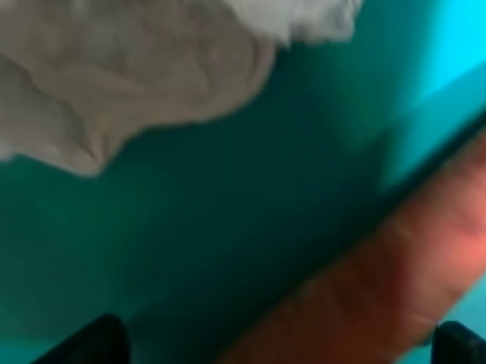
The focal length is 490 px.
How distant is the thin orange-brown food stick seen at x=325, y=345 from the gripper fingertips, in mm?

11 millimeters

